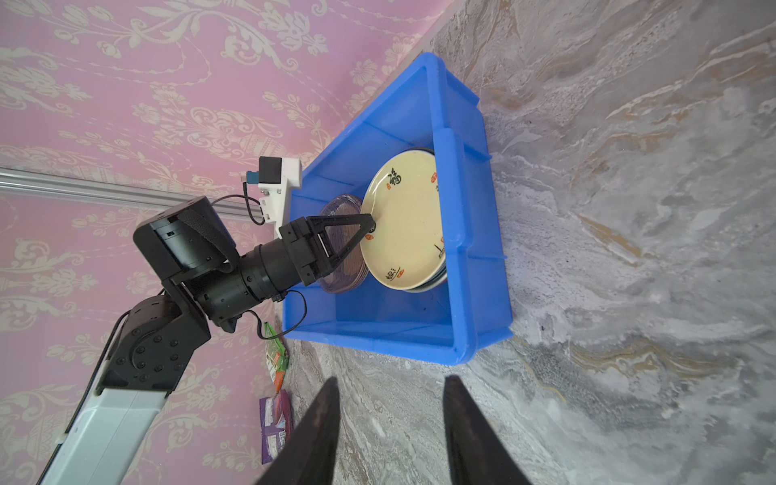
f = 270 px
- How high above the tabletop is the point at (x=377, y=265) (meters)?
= 0.048
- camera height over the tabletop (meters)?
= 0.262
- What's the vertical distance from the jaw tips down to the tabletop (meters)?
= 0.198
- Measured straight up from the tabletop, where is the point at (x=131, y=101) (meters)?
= 0.320
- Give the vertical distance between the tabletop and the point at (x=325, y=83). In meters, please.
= 0.067
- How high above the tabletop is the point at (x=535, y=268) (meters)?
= 0.000
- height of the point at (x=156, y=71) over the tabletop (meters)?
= 0.289
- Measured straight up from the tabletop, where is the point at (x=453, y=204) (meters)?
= 0.098
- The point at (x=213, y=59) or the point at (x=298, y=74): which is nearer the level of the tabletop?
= point at (x=298, y=74)
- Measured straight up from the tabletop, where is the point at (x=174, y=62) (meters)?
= 0.269
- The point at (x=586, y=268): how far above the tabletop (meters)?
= 0.000
